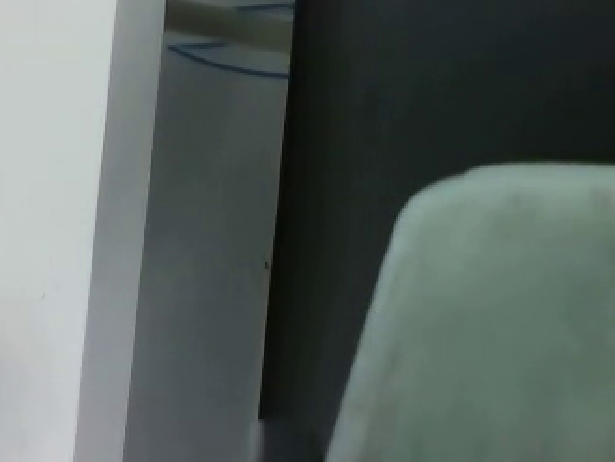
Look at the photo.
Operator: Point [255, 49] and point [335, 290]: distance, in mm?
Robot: 307 mm.
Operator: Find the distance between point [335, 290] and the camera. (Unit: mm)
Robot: 562 mm.
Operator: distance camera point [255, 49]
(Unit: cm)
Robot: 81.8 cm.
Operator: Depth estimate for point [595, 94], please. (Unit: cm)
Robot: 43.8 cm.
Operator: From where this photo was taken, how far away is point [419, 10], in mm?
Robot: 523 mm.
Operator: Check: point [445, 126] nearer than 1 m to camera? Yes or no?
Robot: Yes.
